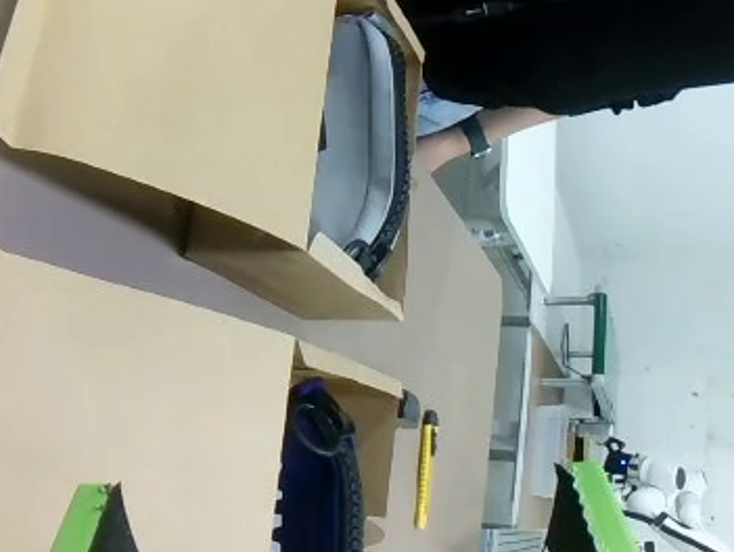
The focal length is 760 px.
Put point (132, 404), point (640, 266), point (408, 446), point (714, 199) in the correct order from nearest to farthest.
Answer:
point (132, 404)
point (408, 446)
point (714, 199)
point (640, 266)

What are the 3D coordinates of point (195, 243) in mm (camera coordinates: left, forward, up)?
(105, 456, 20)

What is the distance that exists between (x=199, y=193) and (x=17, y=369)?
0.135m

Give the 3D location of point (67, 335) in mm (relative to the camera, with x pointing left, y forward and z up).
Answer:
(121, 291, -24)

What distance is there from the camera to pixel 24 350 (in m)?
0.271

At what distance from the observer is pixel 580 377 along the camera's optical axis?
2.248 m

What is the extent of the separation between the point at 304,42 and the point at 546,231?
1486mm

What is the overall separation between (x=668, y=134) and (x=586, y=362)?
47.25 inches

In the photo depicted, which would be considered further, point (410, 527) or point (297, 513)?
point (410, 527)

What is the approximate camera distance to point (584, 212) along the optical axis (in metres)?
3.673

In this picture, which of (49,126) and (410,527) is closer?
(49,126)

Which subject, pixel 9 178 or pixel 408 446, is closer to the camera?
pixel 9 178

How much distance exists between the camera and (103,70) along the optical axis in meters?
0.348

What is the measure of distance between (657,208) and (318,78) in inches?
135.05

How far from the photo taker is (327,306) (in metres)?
0.558

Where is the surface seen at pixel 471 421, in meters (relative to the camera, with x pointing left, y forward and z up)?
(-0.154, 1.088, -0.211)

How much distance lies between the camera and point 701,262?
3.772 m

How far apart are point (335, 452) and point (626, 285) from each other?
3665 millimetres

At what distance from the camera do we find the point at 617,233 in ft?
12.362

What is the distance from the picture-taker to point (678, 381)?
3656 mm

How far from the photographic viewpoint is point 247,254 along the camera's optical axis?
0.447 m

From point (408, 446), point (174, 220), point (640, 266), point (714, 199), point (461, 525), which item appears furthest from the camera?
point (640, 266)

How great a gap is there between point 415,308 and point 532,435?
1.383 m
